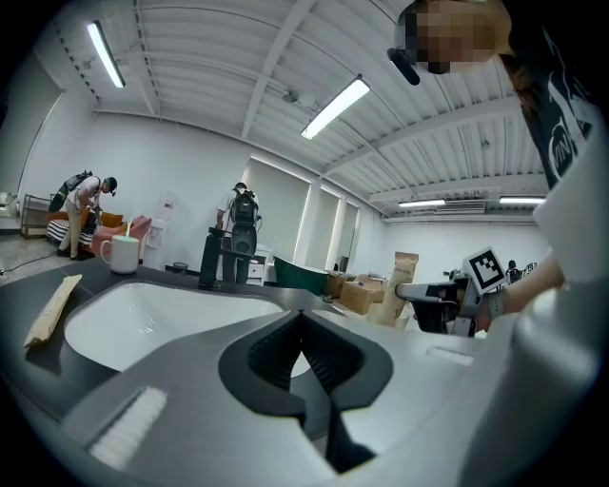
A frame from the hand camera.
The camera's distance to the surface at <257, 163> is greater than its distance to the surface at <182, 243> by 0.67 m.
From the surface at <257, 163> to the surface at <428, 185> it is 3.87 m.
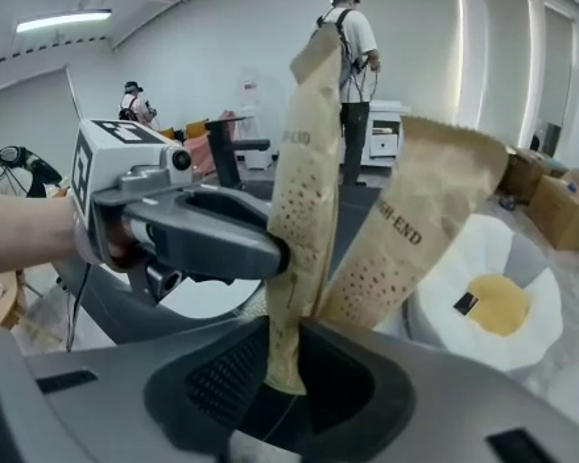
From the surface at <383, 67> to the surface at <147, 63> it is 3.79 m.
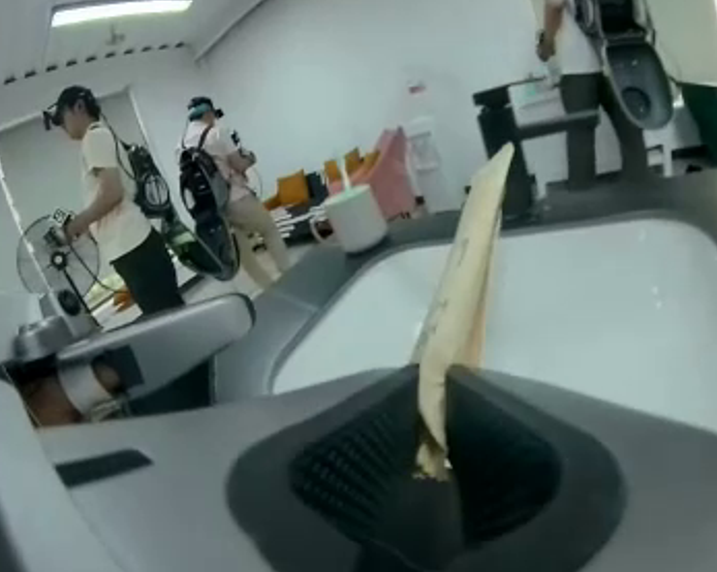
From the cup located at <358, 221> to the surface at <337, 139> it is 3.04 m.
